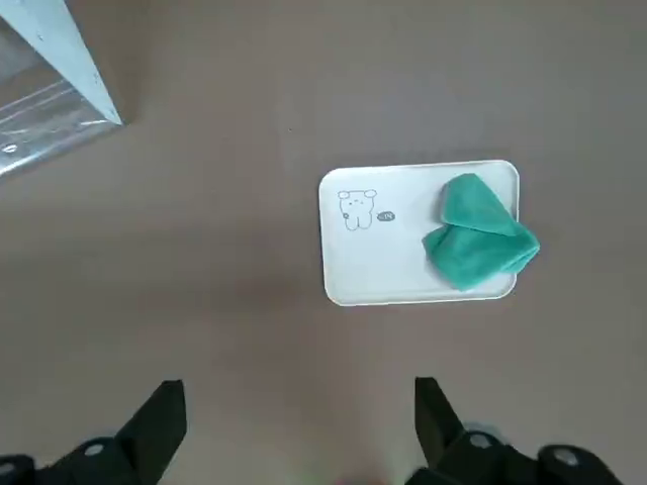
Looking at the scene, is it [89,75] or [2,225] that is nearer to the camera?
[89,75]

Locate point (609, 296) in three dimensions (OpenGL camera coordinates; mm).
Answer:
(459, -85, -626)

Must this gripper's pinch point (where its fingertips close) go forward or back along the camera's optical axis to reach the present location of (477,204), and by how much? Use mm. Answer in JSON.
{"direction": "forward", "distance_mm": 413}

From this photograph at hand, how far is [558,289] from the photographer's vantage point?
628mm

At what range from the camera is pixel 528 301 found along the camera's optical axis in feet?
2.077

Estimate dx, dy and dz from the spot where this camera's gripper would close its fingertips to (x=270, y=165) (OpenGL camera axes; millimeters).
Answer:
(-76, 178, -453)

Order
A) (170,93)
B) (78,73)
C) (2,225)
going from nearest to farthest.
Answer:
(78,73)
(170,93)
(2,225)

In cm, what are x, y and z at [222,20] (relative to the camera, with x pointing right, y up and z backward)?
(-15.0, 33.0, -57.3)

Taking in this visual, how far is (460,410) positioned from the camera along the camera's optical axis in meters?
0.671

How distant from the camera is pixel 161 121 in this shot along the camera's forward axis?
602 mm

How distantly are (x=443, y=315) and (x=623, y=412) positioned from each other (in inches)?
14.02

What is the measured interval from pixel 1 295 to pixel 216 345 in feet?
1.231

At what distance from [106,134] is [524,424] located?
842 mm

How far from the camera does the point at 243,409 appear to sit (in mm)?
683

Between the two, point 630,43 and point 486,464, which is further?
point 630,43

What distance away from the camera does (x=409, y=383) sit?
66.5 centimetres

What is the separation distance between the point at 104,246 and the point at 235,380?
31.3 centimetres

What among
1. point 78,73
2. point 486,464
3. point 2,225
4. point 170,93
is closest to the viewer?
point 486,464

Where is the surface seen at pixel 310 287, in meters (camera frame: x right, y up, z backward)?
(-0.023, -0.071, -0.641)

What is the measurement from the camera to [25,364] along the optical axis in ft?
2.235

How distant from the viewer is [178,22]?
0.575 m

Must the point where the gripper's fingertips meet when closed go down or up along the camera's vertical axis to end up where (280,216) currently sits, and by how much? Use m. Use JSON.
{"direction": "up", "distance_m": 0.098}

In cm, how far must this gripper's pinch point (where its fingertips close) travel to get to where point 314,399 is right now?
56.3

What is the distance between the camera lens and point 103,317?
2.169 feet

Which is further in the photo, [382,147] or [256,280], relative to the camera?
[256,280]

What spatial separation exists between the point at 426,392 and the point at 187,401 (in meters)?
0.662

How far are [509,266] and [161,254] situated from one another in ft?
1.770
